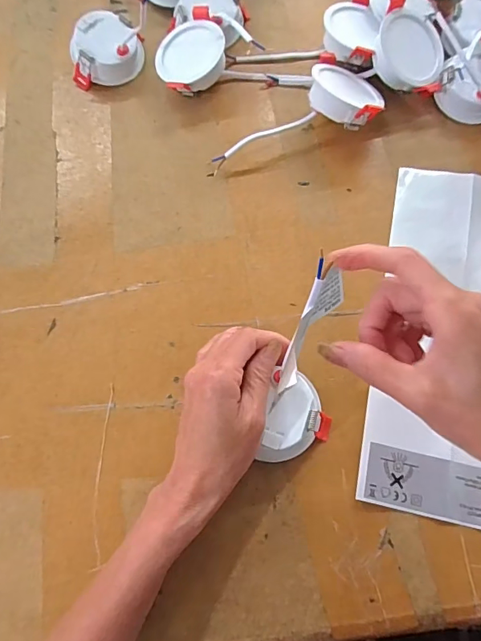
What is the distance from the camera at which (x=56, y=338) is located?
0.378 m

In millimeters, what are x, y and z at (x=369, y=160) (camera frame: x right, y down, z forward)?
(122, -152, 426)

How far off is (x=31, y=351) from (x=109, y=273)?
9.2 cm

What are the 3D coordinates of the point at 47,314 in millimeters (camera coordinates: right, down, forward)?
(-166, -5, 385)

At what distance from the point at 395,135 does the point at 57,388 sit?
386 millimetres

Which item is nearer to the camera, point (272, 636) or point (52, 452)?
point (272, 636)

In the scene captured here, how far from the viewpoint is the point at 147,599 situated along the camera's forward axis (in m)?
0.280

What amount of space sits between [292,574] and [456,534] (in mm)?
118

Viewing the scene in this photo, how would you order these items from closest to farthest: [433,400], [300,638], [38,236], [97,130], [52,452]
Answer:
[433,400] → [300,638] → [52,452] → [38,236] → [97,130]

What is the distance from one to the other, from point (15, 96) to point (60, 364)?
0.299m

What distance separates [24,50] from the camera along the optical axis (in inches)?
19.32

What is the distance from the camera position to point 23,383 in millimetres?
368

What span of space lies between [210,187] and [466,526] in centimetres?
34.6

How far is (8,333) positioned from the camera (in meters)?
0.382

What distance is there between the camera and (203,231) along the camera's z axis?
1.337 feet

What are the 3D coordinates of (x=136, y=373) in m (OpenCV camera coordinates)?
(-0.085, 0.043, 0.366)

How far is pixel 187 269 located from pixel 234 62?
0.241m

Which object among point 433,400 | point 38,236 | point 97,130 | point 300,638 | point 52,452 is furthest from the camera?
point 97,130

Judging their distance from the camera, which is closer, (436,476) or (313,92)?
(436,476)

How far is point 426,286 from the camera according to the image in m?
0.225

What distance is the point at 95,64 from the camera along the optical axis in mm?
447

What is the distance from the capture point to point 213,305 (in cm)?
38.2

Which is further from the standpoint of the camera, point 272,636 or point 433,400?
point 272,636
